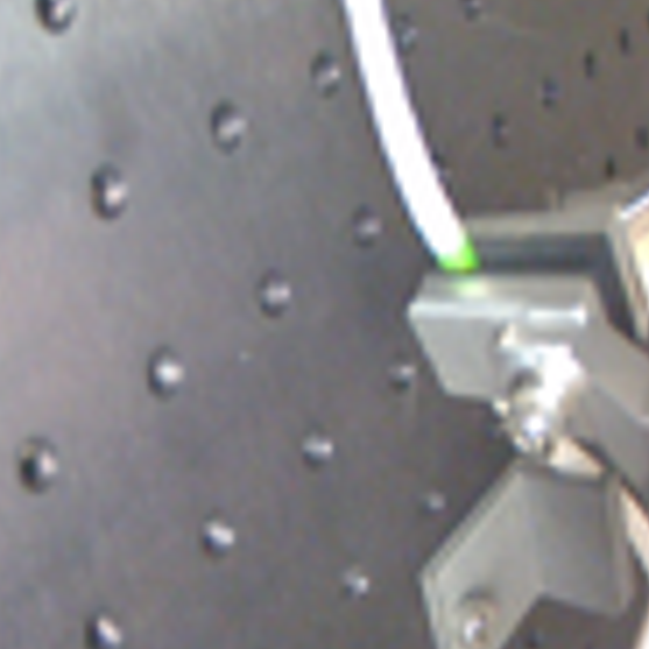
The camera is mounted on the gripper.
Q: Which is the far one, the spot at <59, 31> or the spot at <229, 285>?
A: the spot at <229, 285>
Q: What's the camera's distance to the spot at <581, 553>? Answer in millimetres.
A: 171mm
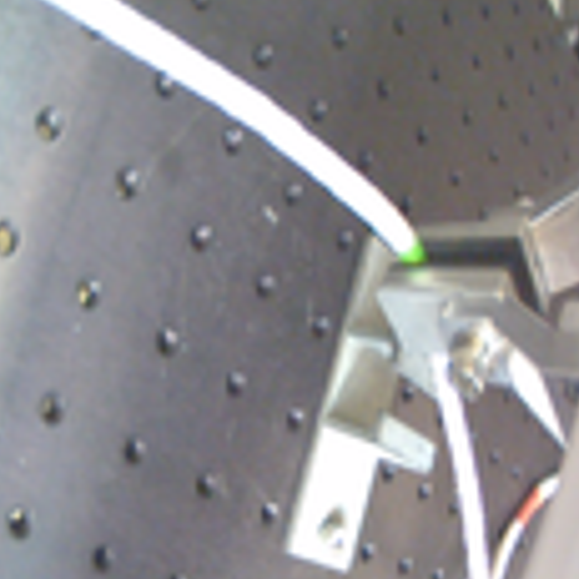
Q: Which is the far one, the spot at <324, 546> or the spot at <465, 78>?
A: the spot at <465, 78>
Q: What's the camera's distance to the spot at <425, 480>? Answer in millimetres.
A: 211mm
